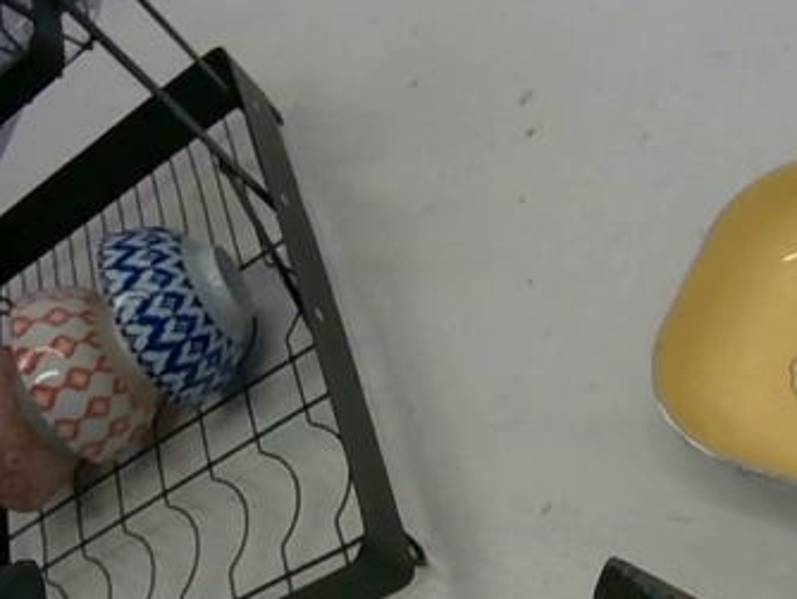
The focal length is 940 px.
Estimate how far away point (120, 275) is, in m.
0.502
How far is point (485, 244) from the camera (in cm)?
52.2
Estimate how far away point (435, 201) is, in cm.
55.2
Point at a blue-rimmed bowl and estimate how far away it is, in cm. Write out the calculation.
Position in the image: (177, 294)
Edge pixels: (149, 228), (217, 393)
Size in pixels = √((217 - 149)² + (393 - 228)²) = 178 px
True size ≈ 10.0 cm
Distance = focal length · true size / size in pixels = 940 · 10.0 / 178 = 52.8 cm
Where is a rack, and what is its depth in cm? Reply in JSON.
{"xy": [189, 557], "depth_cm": 55.0}
